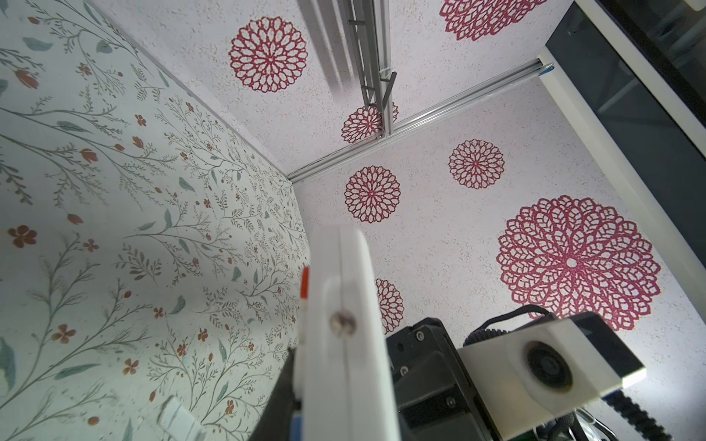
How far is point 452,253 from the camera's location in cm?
80.6

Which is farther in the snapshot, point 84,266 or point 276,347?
point 276,347

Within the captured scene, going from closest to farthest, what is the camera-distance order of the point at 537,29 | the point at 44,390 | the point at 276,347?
the point at 44,390 → the point at 276,347 → the point at 537,29

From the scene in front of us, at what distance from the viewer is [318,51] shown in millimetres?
567

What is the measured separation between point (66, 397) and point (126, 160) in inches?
9.33

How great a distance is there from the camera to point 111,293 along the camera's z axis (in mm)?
241

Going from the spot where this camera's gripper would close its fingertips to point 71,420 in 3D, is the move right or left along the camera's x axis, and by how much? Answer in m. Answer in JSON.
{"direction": "left", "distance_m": 0.195}

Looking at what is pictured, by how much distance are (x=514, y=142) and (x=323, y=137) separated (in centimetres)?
62.8

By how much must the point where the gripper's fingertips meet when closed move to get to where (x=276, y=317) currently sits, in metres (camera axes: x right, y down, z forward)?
(-0.114, 0.141, 0.416)

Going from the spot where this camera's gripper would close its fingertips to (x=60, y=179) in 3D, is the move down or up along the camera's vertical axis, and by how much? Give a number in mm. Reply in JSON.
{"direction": "up", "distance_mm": 85}

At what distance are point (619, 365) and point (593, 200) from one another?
860mm

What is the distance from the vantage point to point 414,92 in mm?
774

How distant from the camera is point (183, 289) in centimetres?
32.2

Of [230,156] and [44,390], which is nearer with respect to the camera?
[44,390]

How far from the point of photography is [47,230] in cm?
21.1

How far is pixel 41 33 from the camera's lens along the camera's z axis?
262 mm

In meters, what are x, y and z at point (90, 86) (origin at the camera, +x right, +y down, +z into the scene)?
(-0.290, -0.149, 0.296)

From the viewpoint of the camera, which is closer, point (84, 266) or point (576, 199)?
point (84, 266)

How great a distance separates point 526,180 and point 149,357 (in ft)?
3.210

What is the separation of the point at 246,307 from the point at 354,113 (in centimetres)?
62.3

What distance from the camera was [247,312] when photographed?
1.407 ft

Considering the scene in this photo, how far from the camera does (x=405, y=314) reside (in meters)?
0.810

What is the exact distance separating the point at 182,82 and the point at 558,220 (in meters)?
1.027

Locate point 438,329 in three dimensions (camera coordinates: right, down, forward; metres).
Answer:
(0.080, 0.079, 0.186)

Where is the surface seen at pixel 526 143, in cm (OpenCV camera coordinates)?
(62.1, -22.4, 78.4)

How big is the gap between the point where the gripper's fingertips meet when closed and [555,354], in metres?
0.114

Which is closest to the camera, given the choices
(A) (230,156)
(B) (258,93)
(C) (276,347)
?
(C) (276,347)
